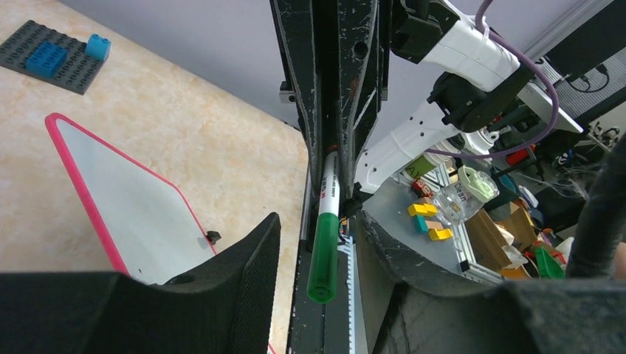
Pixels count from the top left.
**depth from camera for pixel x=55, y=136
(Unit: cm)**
25.4 cm.

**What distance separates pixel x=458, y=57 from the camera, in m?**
0.361 m.

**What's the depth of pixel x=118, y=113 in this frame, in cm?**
57.7 cm.

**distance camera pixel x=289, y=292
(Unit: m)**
0.563 m.

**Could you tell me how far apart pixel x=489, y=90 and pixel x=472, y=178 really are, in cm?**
52.8 cm.

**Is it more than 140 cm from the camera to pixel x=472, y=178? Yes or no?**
No.

